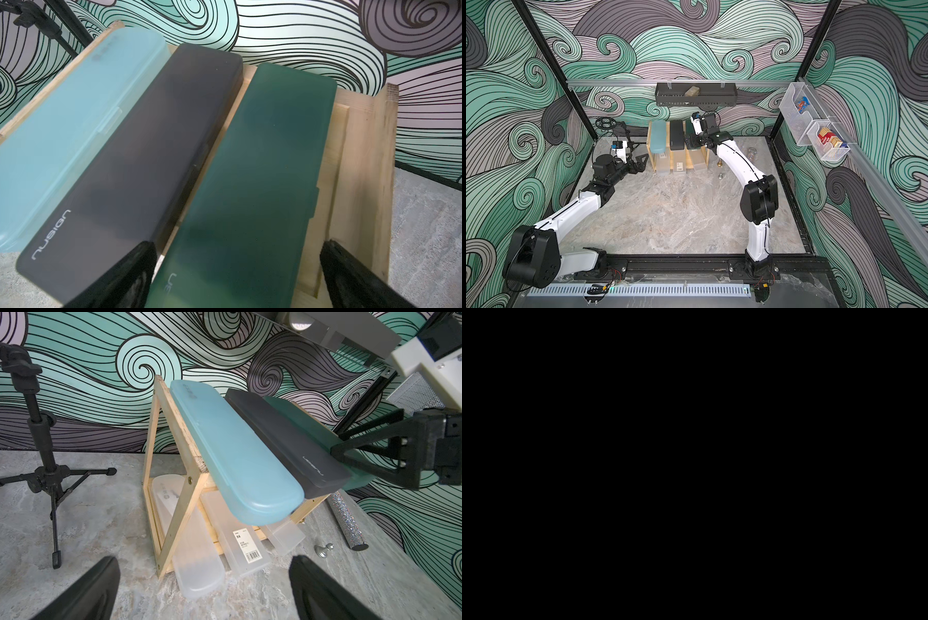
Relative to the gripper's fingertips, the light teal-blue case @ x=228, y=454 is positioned 0.9 in to the right, 0.6 in up and 3.8 in forward.
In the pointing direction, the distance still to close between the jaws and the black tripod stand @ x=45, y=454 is 6.4 in.
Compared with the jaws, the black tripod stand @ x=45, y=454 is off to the left.
